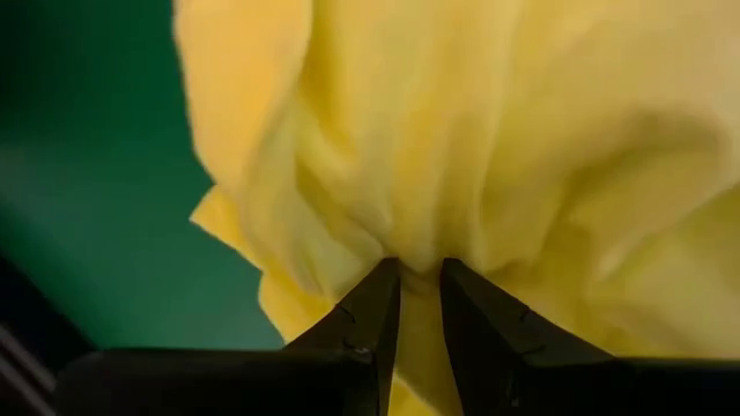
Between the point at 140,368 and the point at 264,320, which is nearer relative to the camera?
the point at 140,368

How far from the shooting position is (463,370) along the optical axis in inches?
3.23

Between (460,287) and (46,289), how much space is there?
187 mm

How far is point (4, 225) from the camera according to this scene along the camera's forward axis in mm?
167

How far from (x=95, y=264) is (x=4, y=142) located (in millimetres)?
66

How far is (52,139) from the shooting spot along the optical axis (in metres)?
0.154

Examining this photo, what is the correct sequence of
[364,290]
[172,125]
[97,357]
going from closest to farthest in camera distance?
[97,357] → [364,290] → [172,125]

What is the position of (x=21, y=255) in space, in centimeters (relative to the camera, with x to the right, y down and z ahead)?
(-15.9, 2.0, 16.7)

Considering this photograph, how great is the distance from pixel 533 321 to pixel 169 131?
0.139 metres

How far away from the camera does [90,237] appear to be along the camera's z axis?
158 mm

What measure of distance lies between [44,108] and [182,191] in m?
0.072

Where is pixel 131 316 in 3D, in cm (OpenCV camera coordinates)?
(-10.4, 4.5, 15.9)

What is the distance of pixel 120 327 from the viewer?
0.528 ft

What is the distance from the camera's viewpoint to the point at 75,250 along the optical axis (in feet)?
0.528

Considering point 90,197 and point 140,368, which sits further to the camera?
point 90,197

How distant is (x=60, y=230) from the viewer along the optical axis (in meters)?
0.161

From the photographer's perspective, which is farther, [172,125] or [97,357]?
[172,125]

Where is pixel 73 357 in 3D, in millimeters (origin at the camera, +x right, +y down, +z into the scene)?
(-129, 63, 159)

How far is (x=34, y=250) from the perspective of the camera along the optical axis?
0.166m

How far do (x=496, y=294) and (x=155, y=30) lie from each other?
147 millimetres

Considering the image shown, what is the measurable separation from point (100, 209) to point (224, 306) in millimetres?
68

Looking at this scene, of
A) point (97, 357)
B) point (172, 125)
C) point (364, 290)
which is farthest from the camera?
point (172, 125)

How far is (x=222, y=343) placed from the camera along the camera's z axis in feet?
0.493
